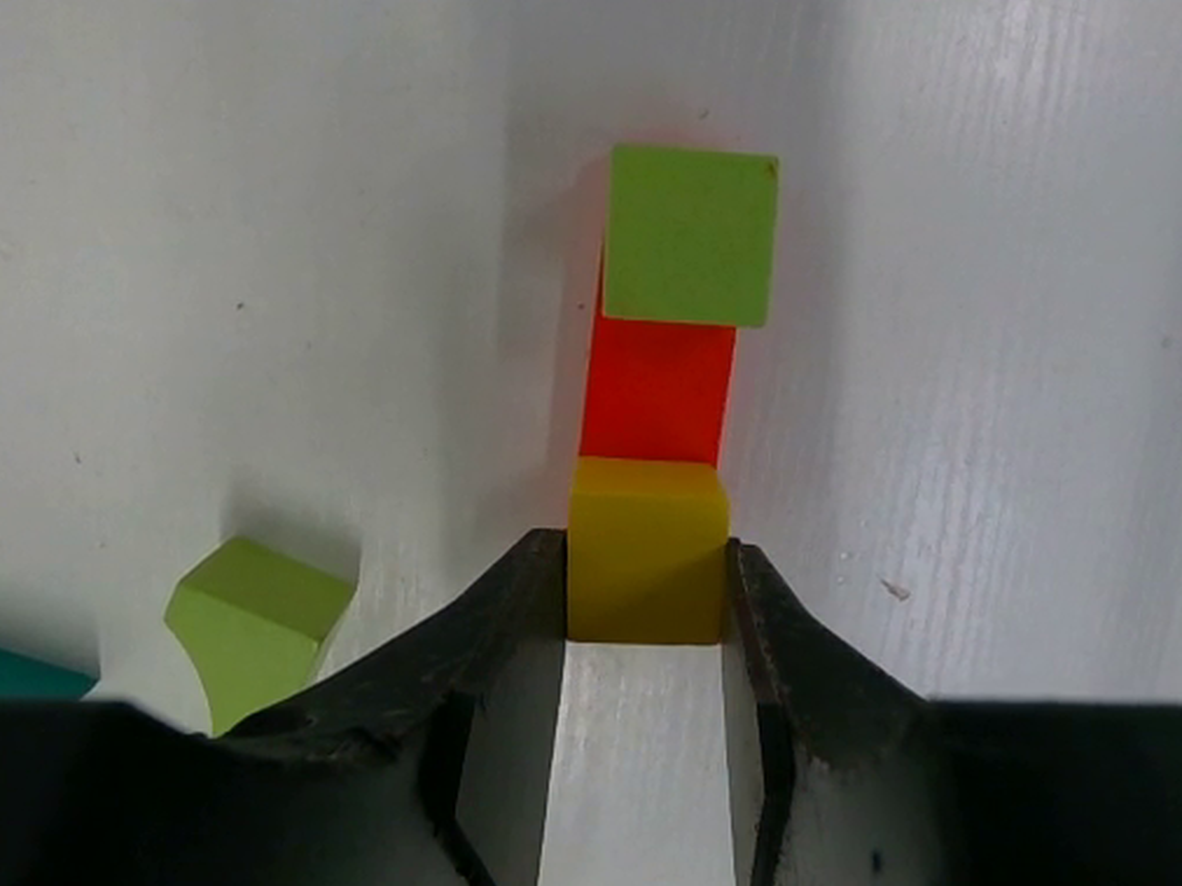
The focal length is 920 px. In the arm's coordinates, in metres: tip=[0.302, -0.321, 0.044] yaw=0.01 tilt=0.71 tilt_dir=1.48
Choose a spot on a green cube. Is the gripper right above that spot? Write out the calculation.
Green cube: at (692, 216)
Where the gripper would land: (642, 562)
Error right in the image ≈ 0.008 m
Error up in the image ≈ 0.054 m
Image right, in the arm's axes = (cos(yaw), sin(yaw)) = (cos(0.01), sin(0.01)) = (1.000, 0.010)
Image up, in the arm's axes = (-sin(yaw), cos(yaw)) = (-0.010, 1.000)
Move = error right · image right + error up · image up = 0.008 · (1.000, 0.010) + 0.054 · (-0.010, 1.000) = (0.007, 0.054) m
New position = tip + move = (0.302, -0.321) + (0.007, 0.054) = (0.309, -0.267) m
Length of the move = √(0.007² + 0.054²) = 0.054 m
Lined up (within 0.02 m)? 0.054 ≥ 0.02, so no
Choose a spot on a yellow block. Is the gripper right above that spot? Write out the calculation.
Yellow block: at (645, 543)
Where the gripper would land: (642, 562)
Error right in the image ≈ 0.001 m
Error up in the image ≈ 0.006 m
Image right, in the arm's axes = (cos(yaw), sin(yaw)) = (cos(0.01), sin(0.01)) = (1.000, 0.010)
Image up, in the arm's axes = (-sin(yaw), cos(yaw)) = (-0.010, 1.000)
Move = error right · image right + error up · image up = 0.001 · (1.000, 0.010) + 0.006 · (-0.010, 1.000) = (0.001, 0.006) m
New position = tip + move = (0.302, -0.321) + (0.001, 0.006) = (0.303, -0.315) m
Length of the move = √(0.001² + 0.006²) = 0.006 m
Lined up (within 0.02 m)? 0.006 < 0.02, so yes
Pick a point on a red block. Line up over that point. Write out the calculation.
Red block: at (657, 375)
Where the gripper would land: (642, 562)
Error right in the image ≈ 0.003 m
Error up in the image ≈ 0.029 m
Image right, in the arm's axes = (cos(yaw), sin(yaw)) = (cos(0.01), sin(0.01)) = (1.000, 0.010)
Image up, in the arm's axes = (-sin(yaw), cos(yaw)) = (-0.010, 1.000)
Move = error right · image right + error up · image up = 0.003 · (1.000, 0.010) + 0.029 · (-0.010, 1.000) = (0.003, 0.029) m
New position = tip + move = (0.302, -0.321) + (0.003, 0.029) = (0.305, -0.292) m
Length of the move = √(0.003² + 0.029²) = 0.029 m
Lined up before moving (within 0.02 m)? 0.029 ≥ 0.02, so no
